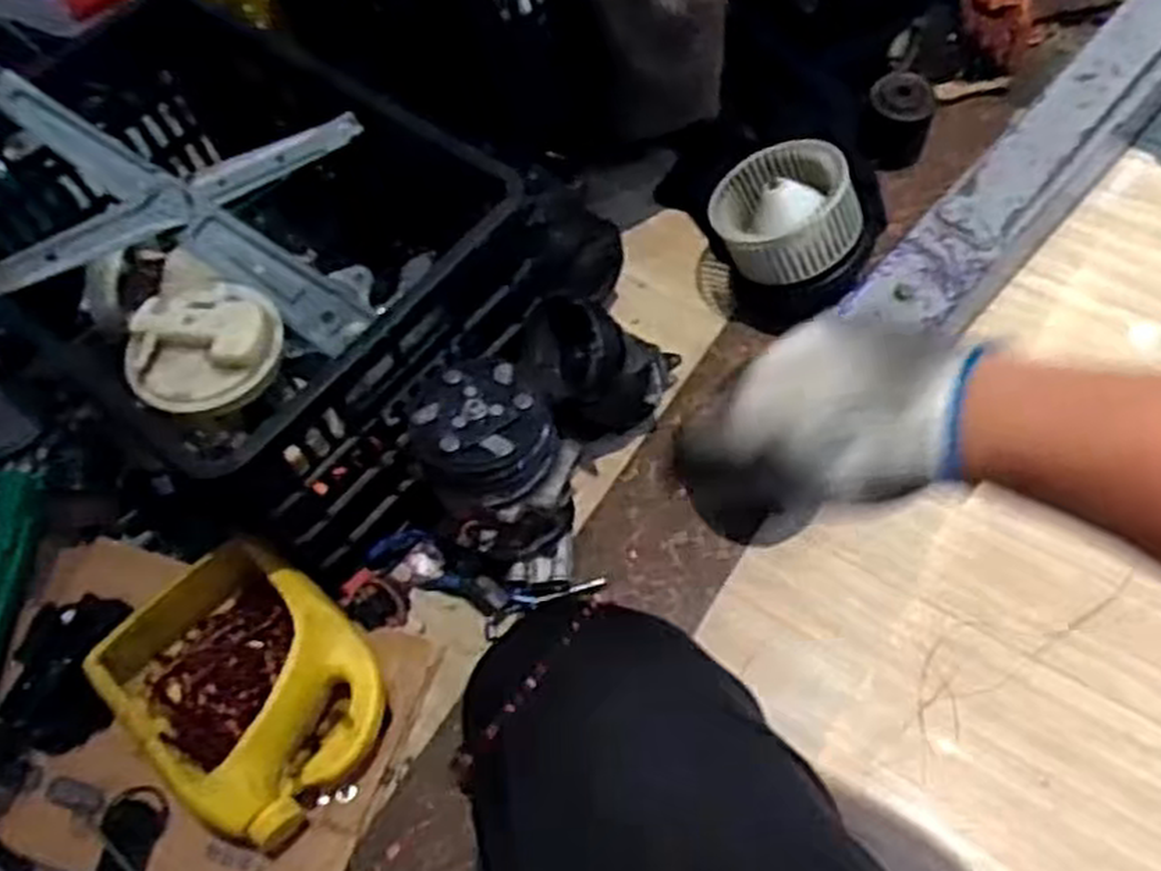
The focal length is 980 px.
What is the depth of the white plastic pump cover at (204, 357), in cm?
80.9
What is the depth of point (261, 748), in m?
0.805
